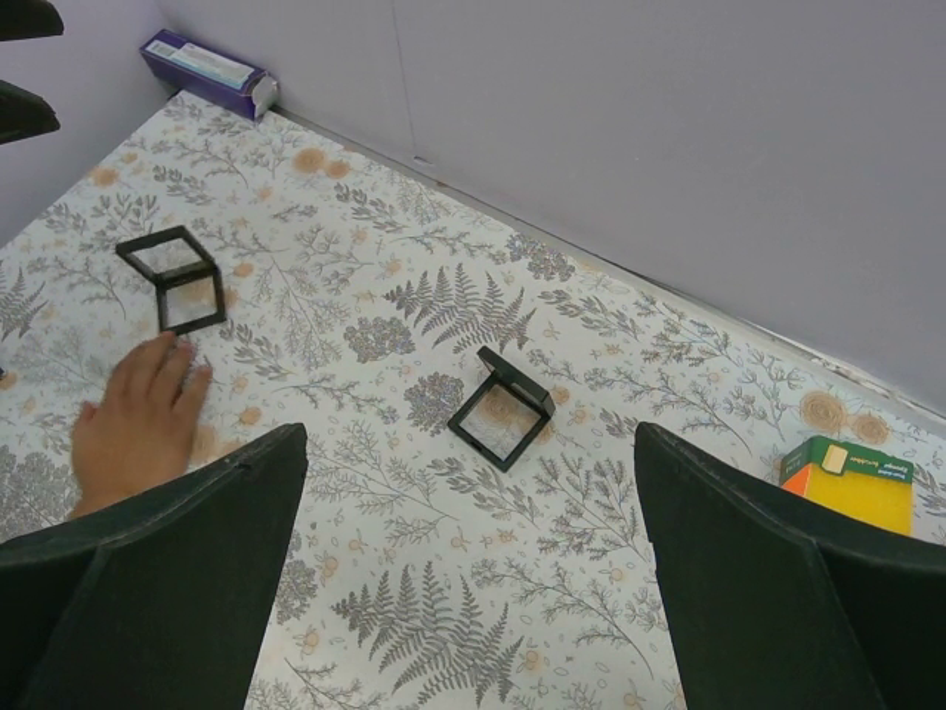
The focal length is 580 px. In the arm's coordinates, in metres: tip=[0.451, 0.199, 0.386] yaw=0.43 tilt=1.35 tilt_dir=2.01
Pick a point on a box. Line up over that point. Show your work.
Box: at (859, 481)
Where the gripper would land: (506, 589)
Error right in the image ≈ 0.261 m
Error up in the image ≈ 0.064 m
Image right, in the arm's axes = (cos(yaw), sin(yaw)) = (cos(0.43), sin(0.43)) = (0.909, 0.417)
Image up, in the arm's axes = (-sin(yaw), cos(yaw)) = (-0.417, 0.909)
Move = error right × image right + error up × image up = 0.261 × (0.909, 0.417) + 0.064 × (-0.417, 0.909) = (0.211, 0.167) m
New position = tip + move = (0.451, 0.199) + (0.211, 0.167) = (0.662, 0.366) m
Length of the move = √(0.211² + 0.167²) = 0.269 m
Already lined up (within 0.02 m)? 0.269 ≥ 0.02, so no
